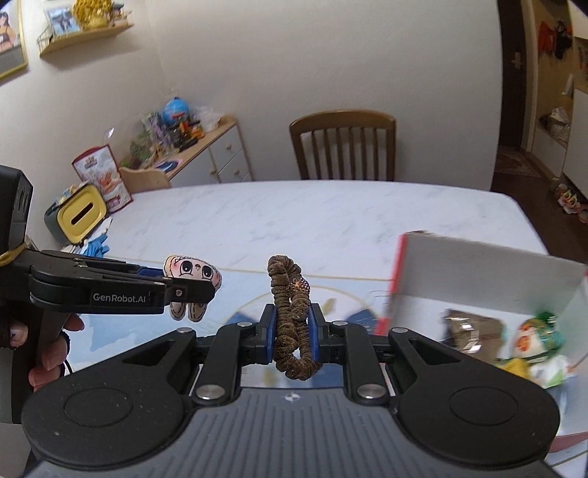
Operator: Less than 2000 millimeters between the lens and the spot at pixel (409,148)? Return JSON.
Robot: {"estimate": true}
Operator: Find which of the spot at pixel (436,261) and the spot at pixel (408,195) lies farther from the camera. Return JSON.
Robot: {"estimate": "spot at pixel (408,195)"}
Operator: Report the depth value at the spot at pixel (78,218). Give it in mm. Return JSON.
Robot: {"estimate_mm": 649}
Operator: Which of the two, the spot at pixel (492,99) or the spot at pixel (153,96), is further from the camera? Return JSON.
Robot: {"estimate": "spot at pixel (153,96)"}
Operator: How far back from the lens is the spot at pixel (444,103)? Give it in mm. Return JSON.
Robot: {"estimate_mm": 951}
